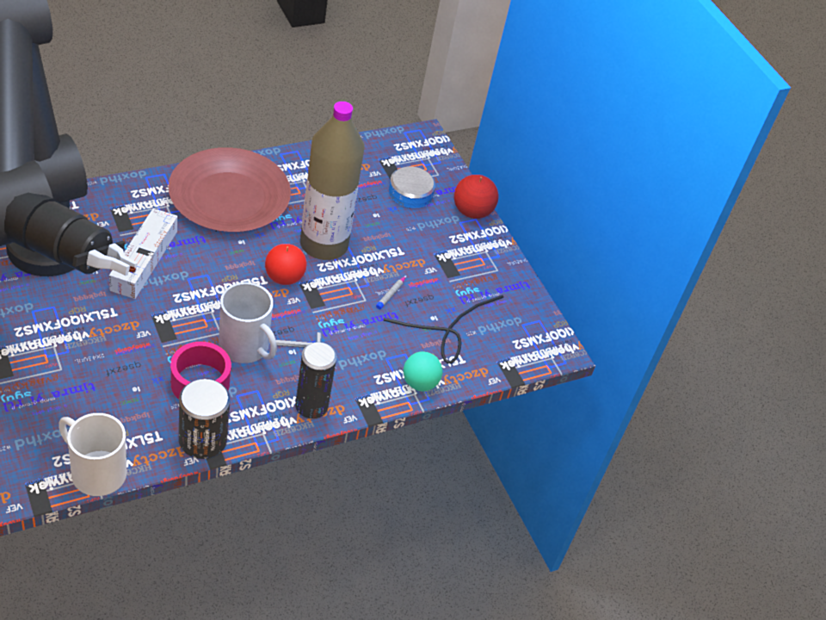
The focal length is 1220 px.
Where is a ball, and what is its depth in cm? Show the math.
Pixel: (422, 371)
Opposite edges: (403, 371), (441, 371)
Size in the image = 441 − 403 = 38 px
Real size ≈ 6.1 cm
Depth = focal length × real size ÷ size in the image = 1220 × 6.1 ÷ 38 = 195.8 cm
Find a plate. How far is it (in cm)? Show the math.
Pixel: (229, 189)
Opposite edges: (169, 189), (290, 189)
Size in the image = 290 − 169 = 121 px
Real size ≈ 21.8 cm
Depth = focal length × real size ÷ size in the image = 1220 × 21.8 ÷ 121 = 219.8 cm
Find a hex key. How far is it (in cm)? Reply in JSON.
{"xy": [298, 344], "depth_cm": 201.7}
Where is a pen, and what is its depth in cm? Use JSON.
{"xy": [390, 293], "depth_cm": 211.9}
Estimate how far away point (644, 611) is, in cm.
267.1
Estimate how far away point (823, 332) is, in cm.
332.5
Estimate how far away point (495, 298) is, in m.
2.157
